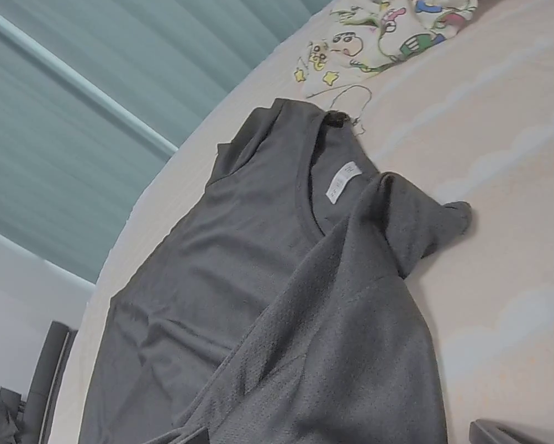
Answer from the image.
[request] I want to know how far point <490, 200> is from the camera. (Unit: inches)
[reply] 4 in
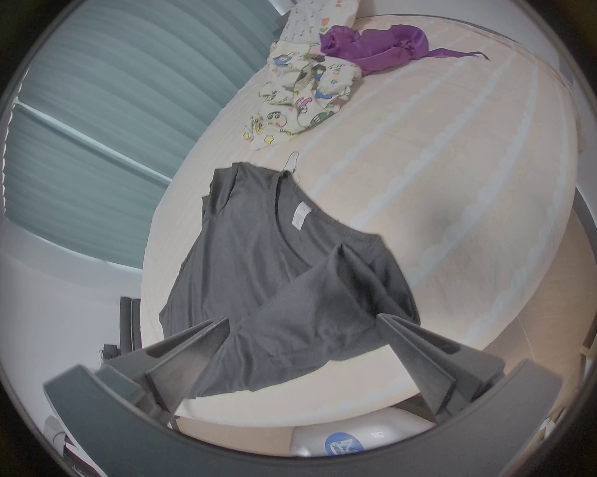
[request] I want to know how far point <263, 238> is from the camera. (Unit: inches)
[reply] 9 in
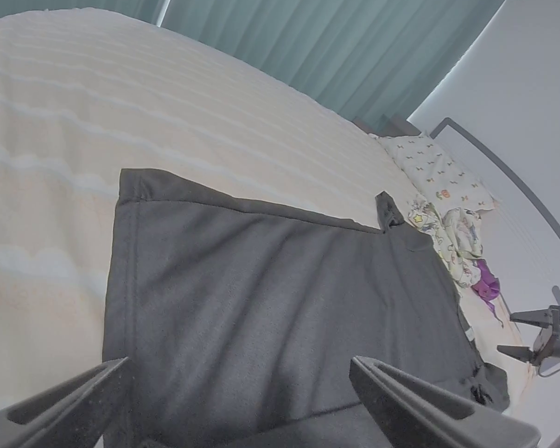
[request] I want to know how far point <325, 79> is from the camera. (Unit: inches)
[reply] 57 in
